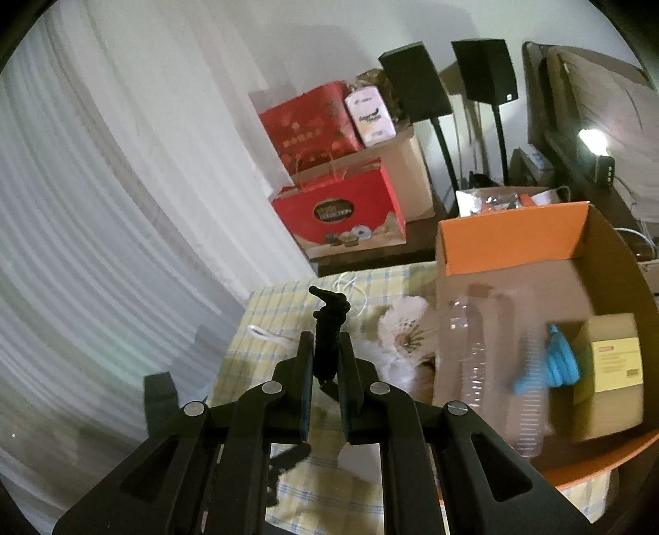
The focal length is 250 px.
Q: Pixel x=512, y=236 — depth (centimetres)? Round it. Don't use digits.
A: Twenty-six centimetres
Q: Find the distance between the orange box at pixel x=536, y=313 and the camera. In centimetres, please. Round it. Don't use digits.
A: Twenty-three centimetres
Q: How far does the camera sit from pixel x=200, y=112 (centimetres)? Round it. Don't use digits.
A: Forty-two centimetres
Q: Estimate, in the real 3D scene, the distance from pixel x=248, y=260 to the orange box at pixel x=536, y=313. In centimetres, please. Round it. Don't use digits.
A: Fifty-four centimetres
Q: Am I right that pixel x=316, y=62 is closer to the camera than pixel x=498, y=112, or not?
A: No
